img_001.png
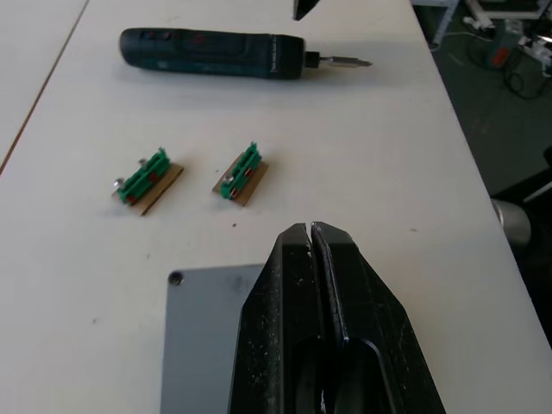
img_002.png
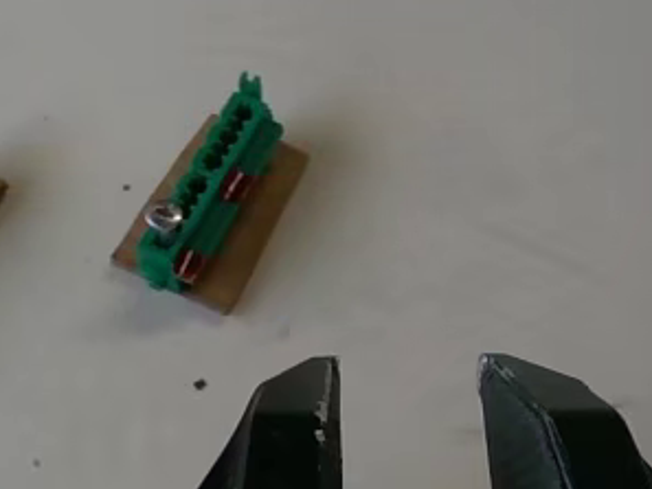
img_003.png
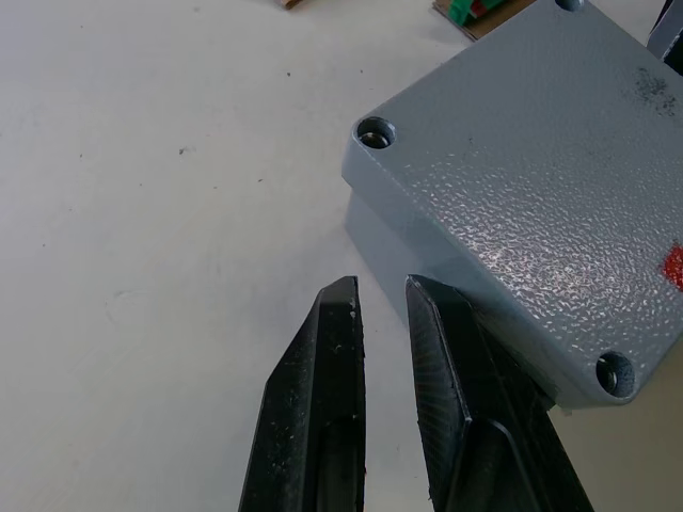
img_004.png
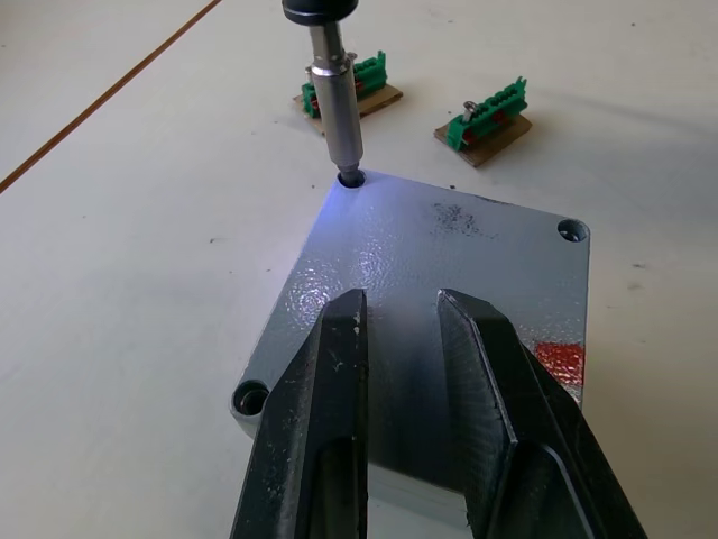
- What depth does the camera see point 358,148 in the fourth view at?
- Point 358,148 in the fourth view is at a depth of 0.117 m.
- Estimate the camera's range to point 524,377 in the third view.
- Measured from the camera, point 524,377 in the third view is 0.066 m away.
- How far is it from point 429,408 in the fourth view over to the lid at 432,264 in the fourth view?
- The real-world distance between point 429,408 in the fourth view and the lid at 432,264 in the fourth view is approximately 0.037 m.
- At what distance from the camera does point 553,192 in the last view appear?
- From the lens, point 553,192 in the last view is about 0.200 m away.
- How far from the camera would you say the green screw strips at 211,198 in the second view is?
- The green screw strips at 211,198 in the second view appears at a camera distance of 0.176 m.
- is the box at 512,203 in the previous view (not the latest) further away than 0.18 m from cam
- No
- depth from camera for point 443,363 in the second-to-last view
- Looking through the camera, point 443,363 in the second-to-last view is about 0.067 m away.
